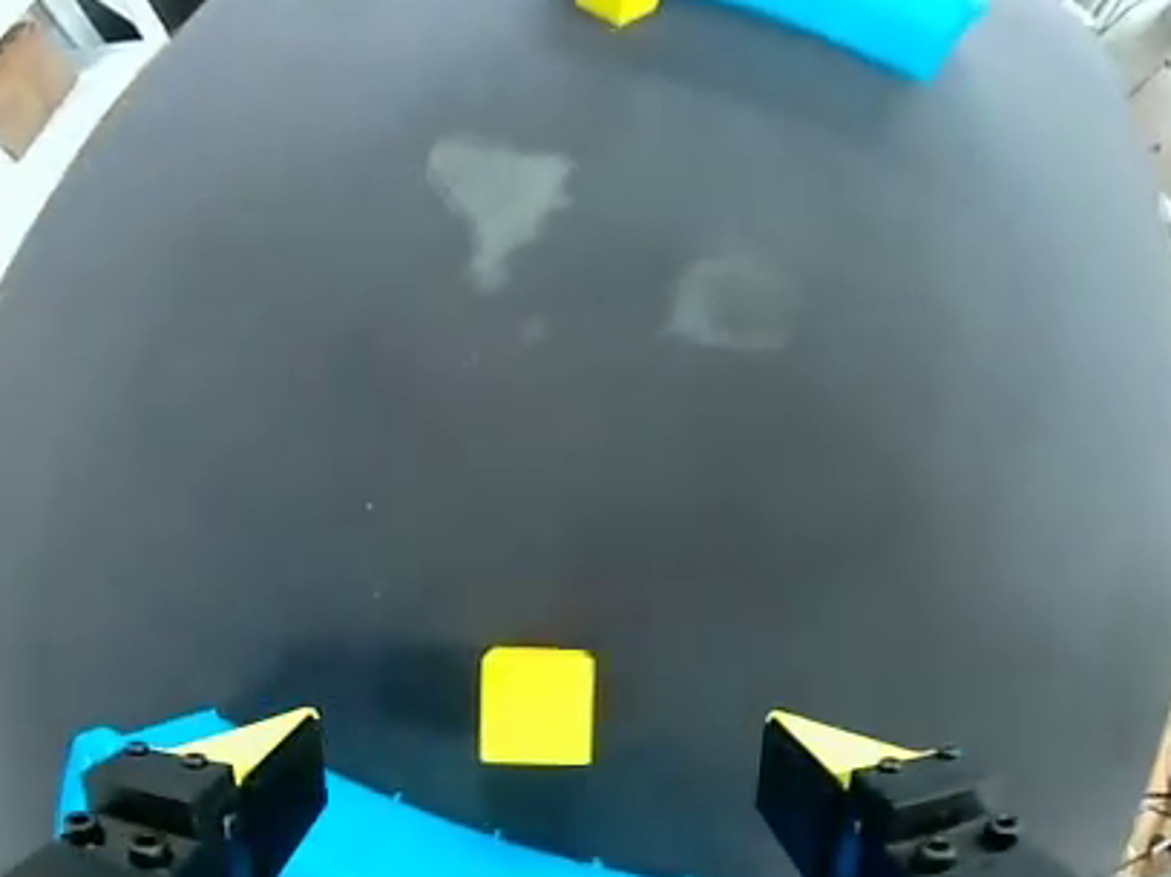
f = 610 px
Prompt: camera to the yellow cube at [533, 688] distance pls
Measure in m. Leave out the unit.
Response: 0.160

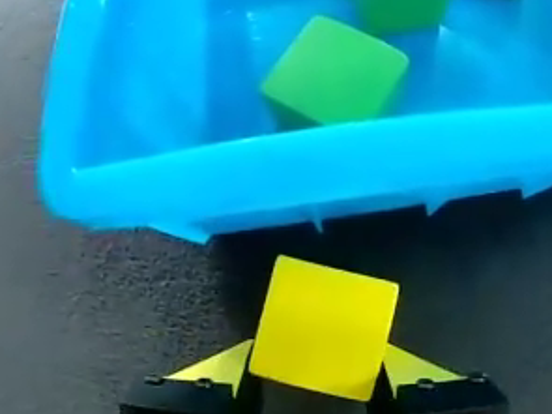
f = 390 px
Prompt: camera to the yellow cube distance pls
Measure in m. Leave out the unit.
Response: 0.088

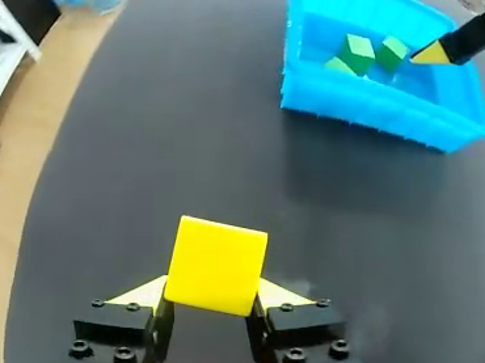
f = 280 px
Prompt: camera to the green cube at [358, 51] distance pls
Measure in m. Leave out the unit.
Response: 0.229

